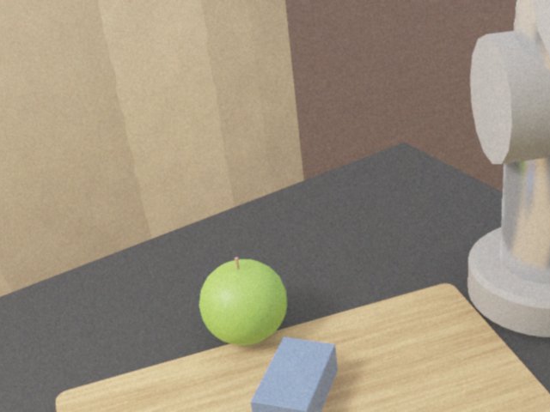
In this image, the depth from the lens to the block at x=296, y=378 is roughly 0.545 metres.
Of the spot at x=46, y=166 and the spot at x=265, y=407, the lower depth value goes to the spot at x=265, y=407.
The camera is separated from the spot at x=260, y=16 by 1.054 metres.
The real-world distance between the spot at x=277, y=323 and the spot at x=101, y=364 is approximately 0.144 metres.
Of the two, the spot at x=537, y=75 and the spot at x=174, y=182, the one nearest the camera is the spot at x=537, y=75.
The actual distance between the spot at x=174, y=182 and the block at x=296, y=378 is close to 0.581 metres.
